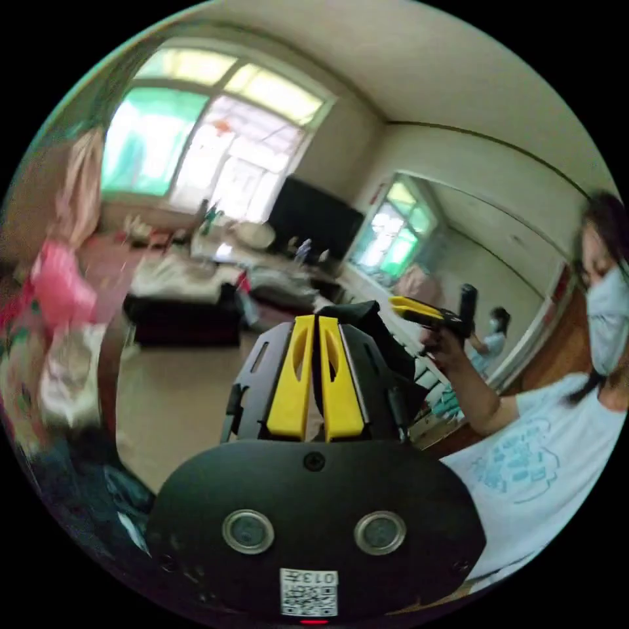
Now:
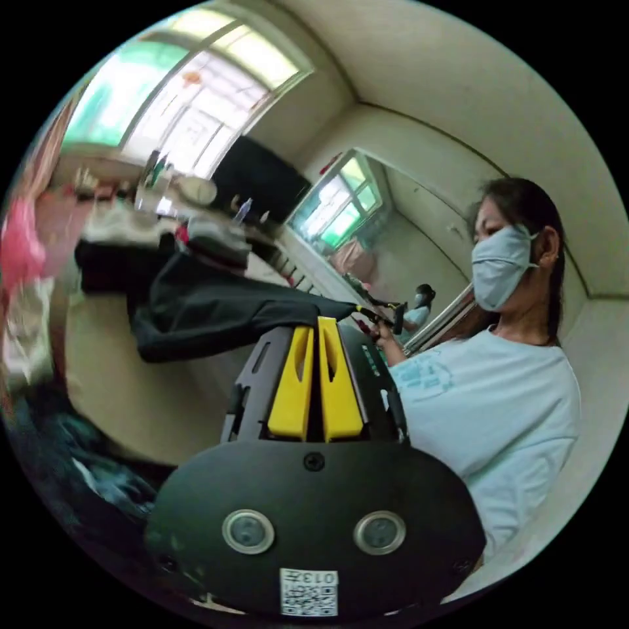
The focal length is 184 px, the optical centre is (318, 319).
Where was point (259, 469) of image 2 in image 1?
on the gripper
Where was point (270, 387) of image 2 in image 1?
on the gripper
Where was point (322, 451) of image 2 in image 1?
on the gripper
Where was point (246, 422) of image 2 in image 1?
on the gripper
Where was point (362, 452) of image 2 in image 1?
on the gripper
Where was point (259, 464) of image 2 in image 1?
on the gripper
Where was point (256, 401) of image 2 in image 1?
on the gripper
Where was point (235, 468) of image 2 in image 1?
on the gripper
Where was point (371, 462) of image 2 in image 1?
on the gripper
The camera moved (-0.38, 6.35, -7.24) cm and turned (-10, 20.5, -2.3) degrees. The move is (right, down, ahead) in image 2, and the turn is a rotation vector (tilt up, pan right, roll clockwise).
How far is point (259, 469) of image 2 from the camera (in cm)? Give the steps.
Match in image 1: it moves with the camera, so can't triangulate
Depth ≈ 4.3 cm
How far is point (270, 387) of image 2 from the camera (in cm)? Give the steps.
Match in image 1: it moves with the camera, so can't triangulate
Depth ≈ 7.4 cm
